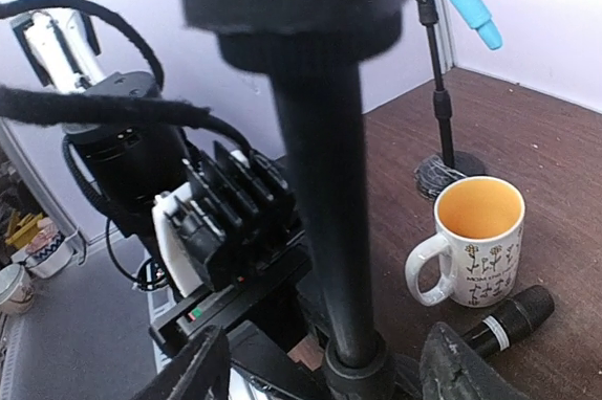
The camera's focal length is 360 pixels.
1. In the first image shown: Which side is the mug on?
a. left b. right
b
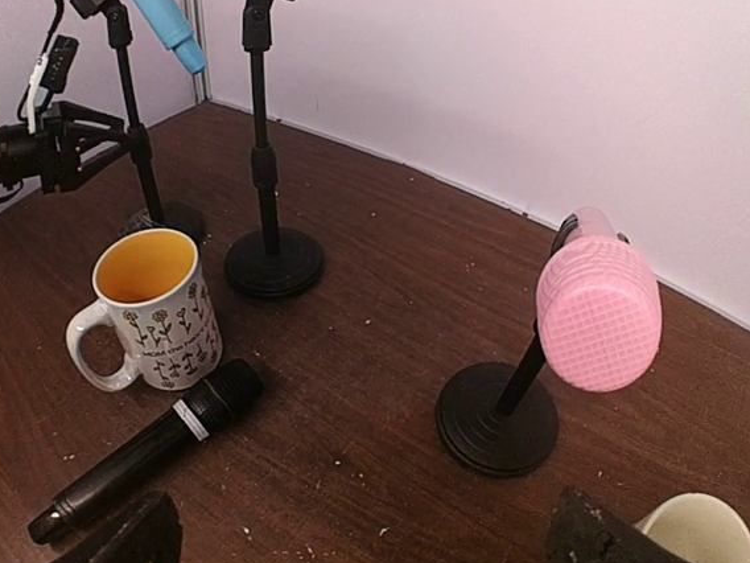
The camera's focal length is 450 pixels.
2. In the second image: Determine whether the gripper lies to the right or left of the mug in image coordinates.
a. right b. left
a
